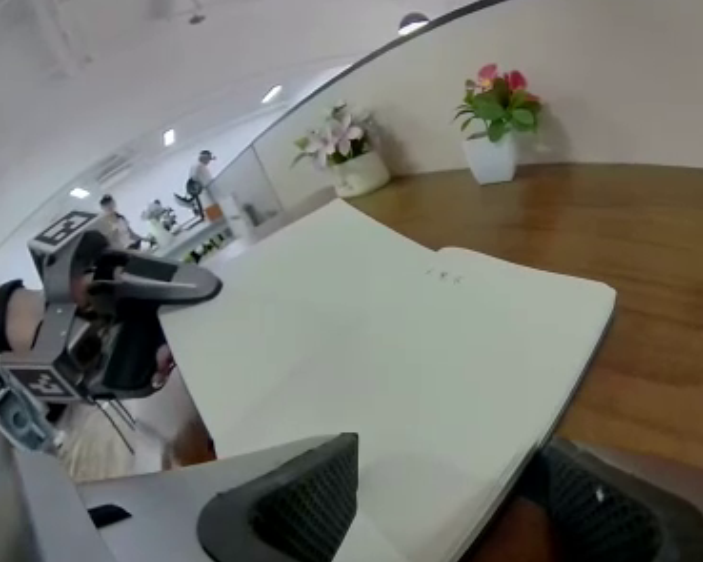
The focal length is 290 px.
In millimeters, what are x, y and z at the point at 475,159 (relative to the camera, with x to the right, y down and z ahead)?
(159, -171, 351)

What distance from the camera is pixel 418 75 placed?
17.90 inches

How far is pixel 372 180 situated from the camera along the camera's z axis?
1.954 ft

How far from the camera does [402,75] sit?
1.578 feet

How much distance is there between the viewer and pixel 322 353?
183 millimetres

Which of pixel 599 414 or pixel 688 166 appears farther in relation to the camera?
pixel 688 166

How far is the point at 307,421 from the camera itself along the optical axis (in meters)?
0.145

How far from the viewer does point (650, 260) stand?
121 mm

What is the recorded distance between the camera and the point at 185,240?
5.512 feet

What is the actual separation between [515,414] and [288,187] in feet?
4.026

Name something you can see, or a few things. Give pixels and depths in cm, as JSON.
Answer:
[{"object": "notebook", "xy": [397, 341], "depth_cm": 16.2}]

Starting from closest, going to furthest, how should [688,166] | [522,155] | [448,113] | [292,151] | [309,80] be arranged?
[688,166] < [522,155] < [448,113] < [292,151] < [309,80]

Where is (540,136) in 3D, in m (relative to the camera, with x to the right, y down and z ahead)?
(0.262, -0.224, 0.338)

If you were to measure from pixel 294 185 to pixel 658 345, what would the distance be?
118.9 centimetres

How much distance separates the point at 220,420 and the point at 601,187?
0.399 meters

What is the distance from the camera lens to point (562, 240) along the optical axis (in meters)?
0.183

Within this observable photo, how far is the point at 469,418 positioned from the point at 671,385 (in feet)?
0.302

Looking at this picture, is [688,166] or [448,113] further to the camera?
[448,113]
